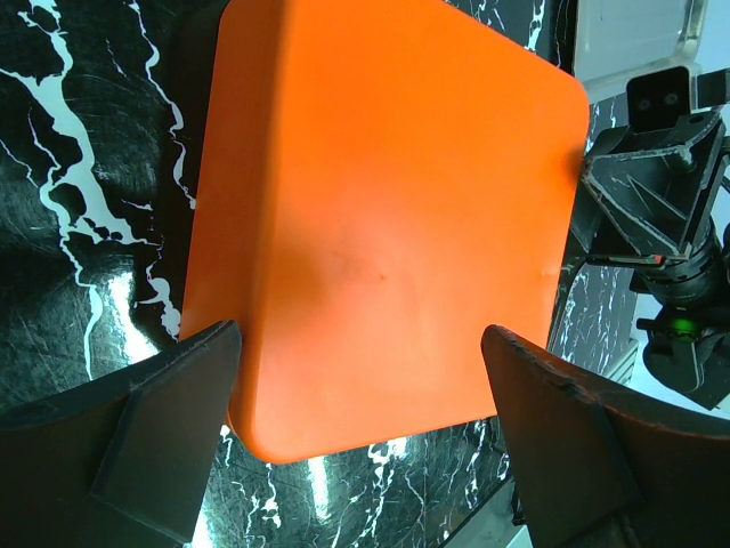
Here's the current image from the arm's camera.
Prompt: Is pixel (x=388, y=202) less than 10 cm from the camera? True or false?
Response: false

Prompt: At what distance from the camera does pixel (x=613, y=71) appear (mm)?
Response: 433 mm

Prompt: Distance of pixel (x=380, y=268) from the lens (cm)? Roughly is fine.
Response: 18 cm

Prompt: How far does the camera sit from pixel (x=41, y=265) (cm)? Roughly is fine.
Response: 16 cm

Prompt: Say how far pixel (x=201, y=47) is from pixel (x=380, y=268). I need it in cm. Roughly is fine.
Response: 11 cm

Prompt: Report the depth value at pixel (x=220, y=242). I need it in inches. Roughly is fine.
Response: 7 in

